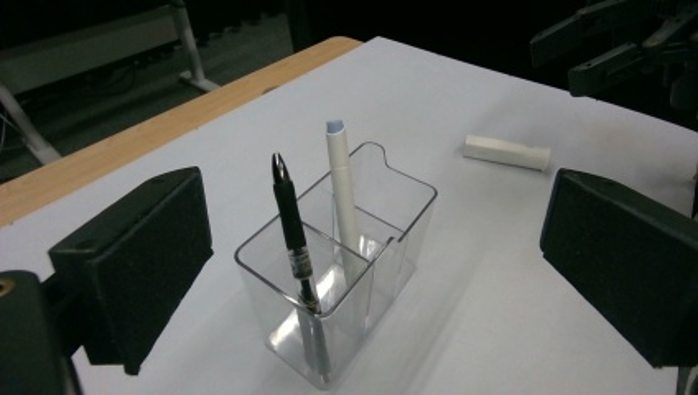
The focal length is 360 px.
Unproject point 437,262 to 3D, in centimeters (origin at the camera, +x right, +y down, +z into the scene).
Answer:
(7.5, 5.5, 30.6)

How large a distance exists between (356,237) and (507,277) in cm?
14.3

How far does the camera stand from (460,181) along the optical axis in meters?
0.379

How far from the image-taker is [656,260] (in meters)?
0.064

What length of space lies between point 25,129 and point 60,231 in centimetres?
141.6

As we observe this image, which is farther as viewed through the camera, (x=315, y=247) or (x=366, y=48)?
(x=366, y=48)

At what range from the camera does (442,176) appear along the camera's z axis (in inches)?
15.15

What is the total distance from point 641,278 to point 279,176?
15.9 centimetres

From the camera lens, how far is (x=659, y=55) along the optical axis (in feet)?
0.769

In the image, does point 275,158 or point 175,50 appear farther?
point 175,50

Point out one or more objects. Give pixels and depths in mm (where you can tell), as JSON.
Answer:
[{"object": "small white cylindrical cap", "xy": [507, 152], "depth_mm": 388}, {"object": "clear plastic two-compartment holder", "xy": [338, 329]}, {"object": "black pen", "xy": [295, 239], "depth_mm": 201}, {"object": "white pen", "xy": [341, 198], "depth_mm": 231}]

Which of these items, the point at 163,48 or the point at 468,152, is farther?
the point at 163,48

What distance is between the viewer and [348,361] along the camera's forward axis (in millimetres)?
237

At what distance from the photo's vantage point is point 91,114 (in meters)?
1.654

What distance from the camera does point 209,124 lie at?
448mm

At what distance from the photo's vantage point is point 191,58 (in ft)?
5.627

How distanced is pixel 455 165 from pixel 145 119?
1641mm

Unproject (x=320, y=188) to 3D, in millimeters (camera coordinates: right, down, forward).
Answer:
(-18, -6, 228)
